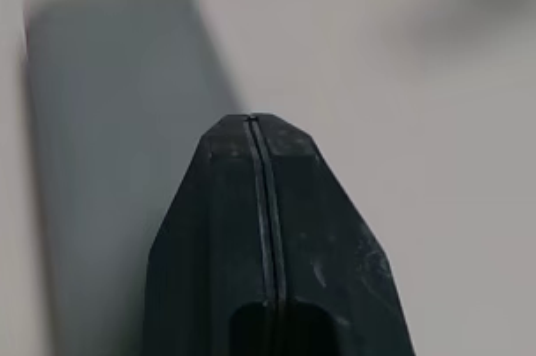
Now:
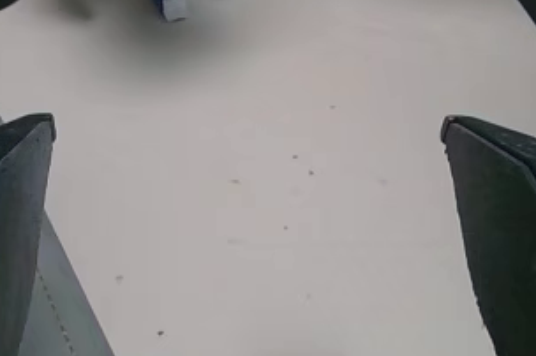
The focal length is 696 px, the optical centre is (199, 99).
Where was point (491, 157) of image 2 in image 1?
on the gripper
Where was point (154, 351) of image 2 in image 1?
hidden
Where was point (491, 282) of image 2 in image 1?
on the gripper
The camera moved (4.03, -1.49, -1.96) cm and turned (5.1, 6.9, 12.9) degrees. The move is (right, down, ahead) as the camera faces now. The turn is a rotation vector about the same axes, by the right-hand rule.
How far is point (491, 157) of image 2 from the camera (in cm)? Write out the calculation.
Same point in image 1: it moves with the camera, so can't triangulate
Depth by eye ≈ 10.3 cm
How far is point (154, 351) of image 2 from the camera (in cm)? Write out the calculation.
Same point in image 1: hidden, so can't triangulate
Depth by eye ≈ 19.6 cm
